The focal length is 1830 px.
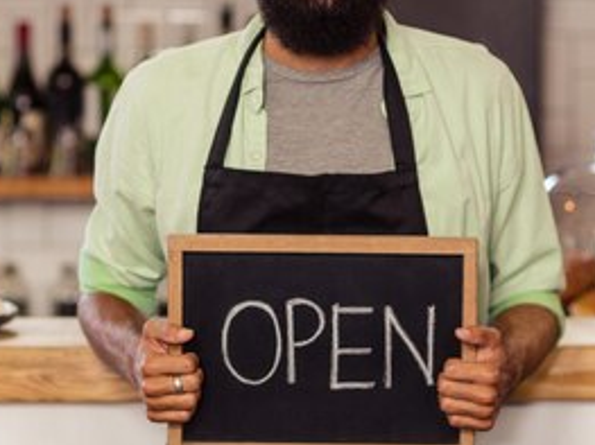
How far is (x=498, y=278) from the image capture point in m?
2.53

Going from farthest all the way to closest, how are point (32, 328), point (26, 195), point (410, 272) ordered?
point (26, 195) → point (32, 328) → point (410, 272)

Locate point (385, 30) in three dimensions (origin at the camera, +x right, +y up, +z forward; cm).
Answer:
(12, 27, 253)

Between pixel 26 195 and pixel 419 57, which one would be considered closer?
pixel 419 57

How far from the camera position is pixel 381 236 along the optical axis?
2.34 meters

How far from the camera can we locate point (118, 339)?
2466 mm

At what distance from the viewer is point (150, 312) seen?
102 inches

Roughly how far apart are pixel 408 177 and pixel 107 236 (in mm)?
433

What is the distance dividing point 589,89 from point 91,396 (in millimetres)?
2979

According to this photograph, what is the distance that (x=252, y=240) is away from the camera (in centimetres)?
229

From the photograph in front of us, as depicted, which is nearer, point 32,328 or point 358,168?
point 358,168

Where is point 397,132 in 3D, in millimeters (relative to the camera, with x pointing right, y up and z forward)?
(133, 121, 2446)

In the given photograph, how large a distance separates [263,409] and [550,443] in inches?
23.5

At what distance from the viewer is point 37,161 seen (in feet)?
17.2

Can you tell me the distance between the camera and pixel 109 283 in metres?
2.56

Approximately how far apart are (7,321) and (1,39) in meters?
2.72

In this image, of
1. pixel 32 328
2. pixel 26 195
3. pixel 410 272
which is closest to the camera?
pixel 410 272

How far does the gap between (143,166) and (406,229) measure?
37cm

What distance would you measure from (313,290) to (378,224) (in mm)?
176

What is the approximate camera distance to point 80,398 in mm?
2721

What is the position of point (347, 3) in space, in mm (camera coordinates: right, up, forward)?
(65, 286, 2380)

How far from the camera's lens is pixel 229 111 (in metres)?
2.47

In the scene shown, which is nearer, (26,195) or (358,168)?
(358,168)
